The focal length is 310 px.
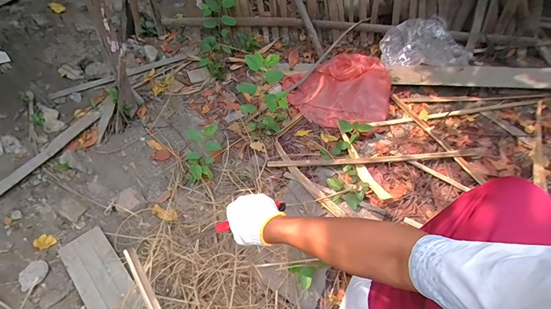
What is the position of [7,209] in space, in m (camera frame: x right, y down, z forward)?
(-0.736, 0.151, 0.844)

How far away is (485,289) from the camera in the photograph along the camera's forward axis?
0.900 ft

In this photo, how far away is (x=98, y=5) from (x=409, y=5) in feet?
3.57

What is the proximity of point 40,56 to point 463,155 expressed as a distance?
1539 millimetres

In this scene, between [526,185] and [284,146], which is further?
[284,146]

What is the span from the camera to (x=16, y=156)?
0.95 meters

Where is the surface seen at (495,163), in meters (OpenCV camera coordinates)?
(0.707, 0.029, 0.988)

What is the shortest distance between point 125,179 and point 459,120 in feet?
3.80

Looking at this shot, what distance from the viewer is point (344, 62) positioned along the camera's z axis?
1.19 metres

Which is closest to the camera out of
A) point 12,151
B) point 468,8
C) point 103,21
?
point 103,21

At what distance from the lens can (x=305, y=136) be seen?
1.08 m

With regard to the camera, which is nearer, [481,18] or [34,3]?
[481,18]

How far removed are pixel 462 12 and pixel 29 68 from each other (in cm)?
158.1

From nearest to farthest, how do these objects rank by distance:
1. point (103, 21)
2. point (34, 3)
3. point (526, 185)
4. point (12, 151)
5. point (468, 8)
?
point (526, 185)
point (103, 21)
point (12, 151)
point (468, 8)
point (34, 3)

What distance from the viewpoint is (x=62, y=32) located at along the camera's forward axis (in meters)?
1.21

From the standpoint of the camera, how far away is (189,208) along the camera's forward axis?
90.5 cm

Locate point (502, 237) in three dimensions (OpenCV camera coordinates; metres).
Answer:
(0.379, 0.139, 0.514)

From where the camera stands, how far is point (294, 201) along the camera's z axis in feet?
2.98

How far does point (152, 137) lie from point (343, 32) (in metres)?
0.86

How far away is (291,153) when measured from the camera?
1.04 metres

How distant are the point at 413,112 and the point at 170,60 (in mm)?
987

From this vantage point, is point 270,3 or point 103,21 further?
point 270,3

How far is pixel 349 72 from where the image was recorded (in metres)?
1.16
